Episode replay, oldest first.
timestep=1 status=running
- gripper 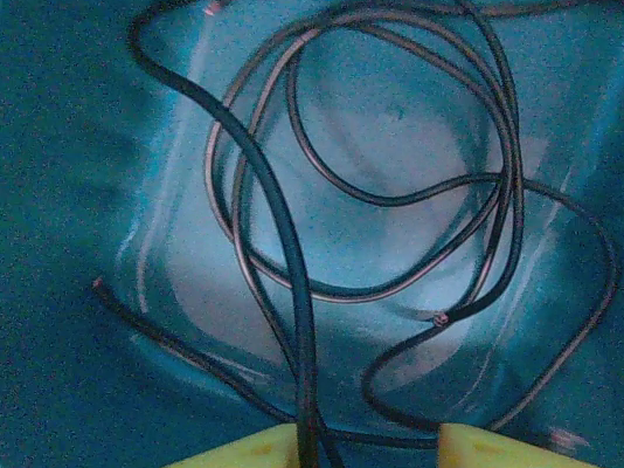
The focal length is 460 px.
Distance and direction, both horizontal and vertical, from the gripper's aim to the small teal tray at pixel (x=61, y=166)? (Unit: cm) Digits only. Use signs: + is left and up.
7.7, 4.7
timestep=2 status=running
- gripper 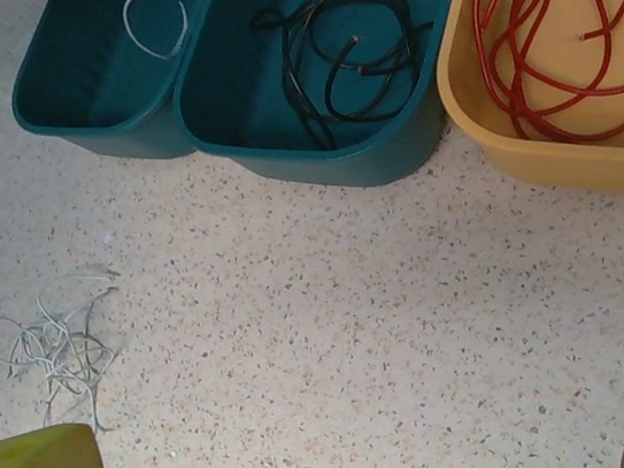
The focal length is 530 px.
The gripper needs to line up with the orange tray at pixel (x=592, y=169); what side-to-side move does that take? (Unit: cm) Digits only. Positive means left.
-10.3
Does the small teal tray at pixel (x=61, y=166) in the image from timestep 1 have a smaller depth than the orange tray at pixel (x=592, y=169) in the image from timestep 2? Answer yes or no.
Yes.
